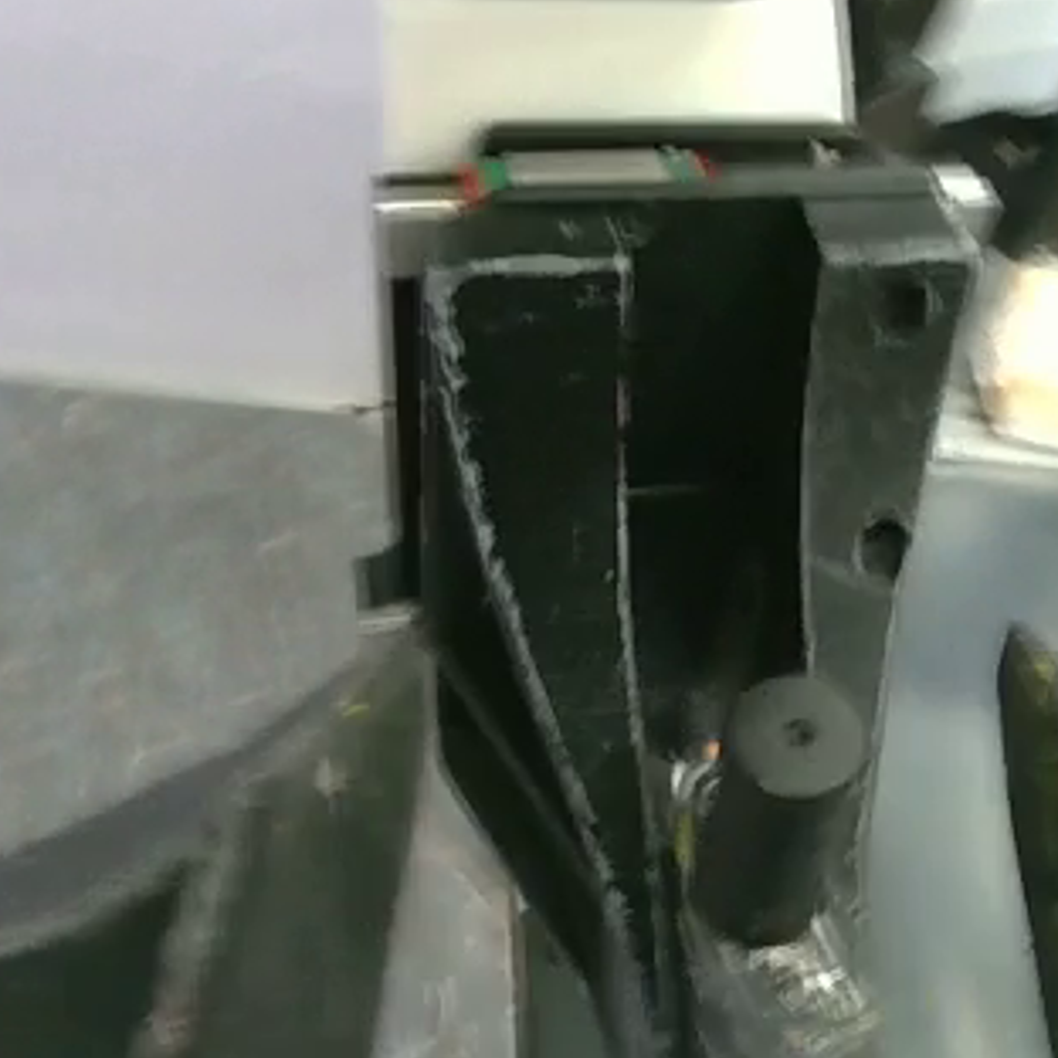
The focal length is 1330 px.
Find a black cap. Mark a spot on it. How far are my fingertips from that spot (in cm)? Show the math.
Where the fingertips would meet: pixel (713, 659), depth ≈ 14.9 cm
Black cap: pixel (795, 740), depth ≈ 13.5 cm
Ahead = object depth − fingertip depth = 13.5 − 14.9 = -1.4 cm
Right of the fingertips ≈ 0.8 cm
Down from the fingertips ≈ 0.7 cm
Total distance = √(ahead² + right² + down²) = √((-1.4)² + 0.8² + 0.7²) = 1.8 cm
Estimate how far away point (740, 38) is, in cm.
16.3
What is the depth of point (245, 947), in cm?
9.6
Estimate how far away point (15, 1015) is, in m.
0.065
